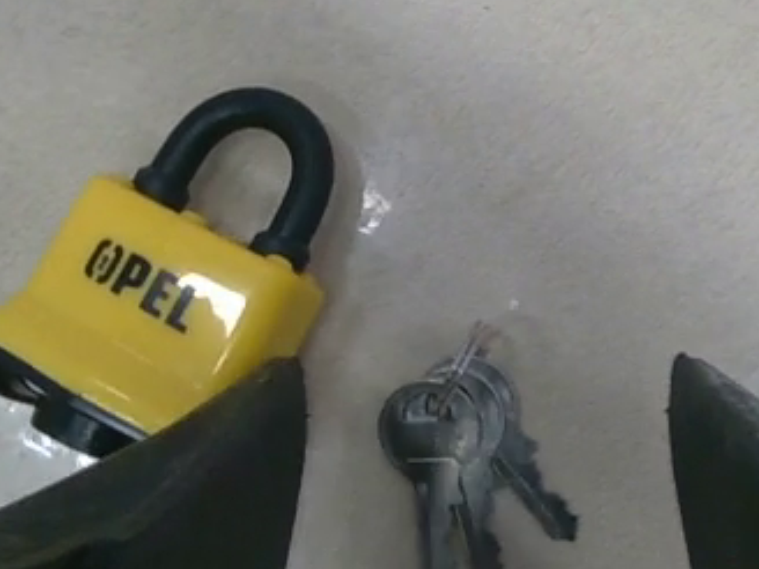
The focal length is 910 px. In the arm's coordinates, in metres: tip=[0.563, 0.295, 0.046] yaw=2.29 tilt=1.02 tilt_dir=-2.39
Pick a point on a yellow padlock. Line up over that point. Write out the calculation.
Yellow padlock: pixel (144, 311)
Going straight down, the gripper lands at: (493, 380)
Offset right in the picture ≈ -0.055 m
Offset up in the picture ≈ 0.011 m
Picture right, in the arm's axes = (cos(yaw), sin(yaw)) = (cos(2.29), sin(2.29)) = (-0.659, 0.752)
Picture up, in the arm's axes = (-sin(yaw), cos(yaw)) = (-0.752, -0.659)
Move = offset right × picture right + offset up × picture up = -0.055 × (-0.659, 0.752) + 0.011 × (-0.752, -0.659) = (0.028, -0.049) m
New position = tip + move = (0.563, 0.295) + (0.028, -0.049) = (0.591, 0.246) m
Length of the move = √(0.028² + (-0.049)²) = 0.056 m
Lined up before moving (within 0.02 m)? 0.056 ≥ 0.02, so no
